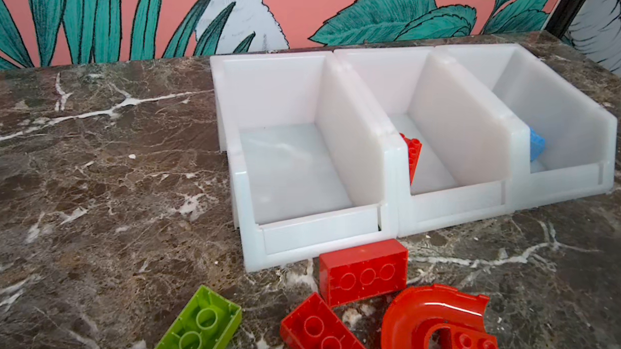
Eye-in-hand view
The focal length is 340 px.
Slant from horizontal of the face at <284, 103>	90 degrees
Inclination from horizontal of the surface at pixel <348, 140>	90 degrees
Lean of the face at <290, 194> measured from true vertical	89 degrees
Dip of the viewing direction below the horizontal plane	45 degrees
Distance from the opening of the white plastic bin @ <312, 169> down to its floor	8 cm
